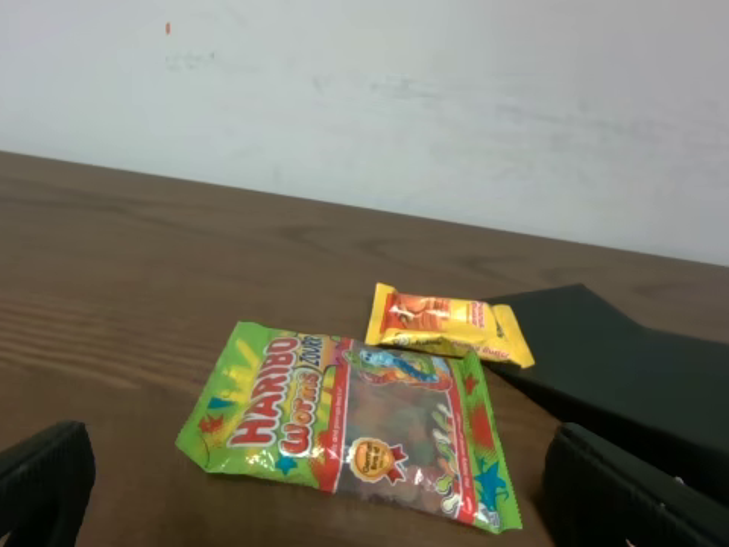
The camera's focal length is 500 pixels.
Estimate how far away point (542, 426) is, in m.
0.340
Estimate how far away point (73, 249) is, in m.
0.445
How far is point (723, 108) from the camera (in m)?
0.527
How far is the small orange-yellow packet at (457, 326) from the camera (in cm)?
39.9
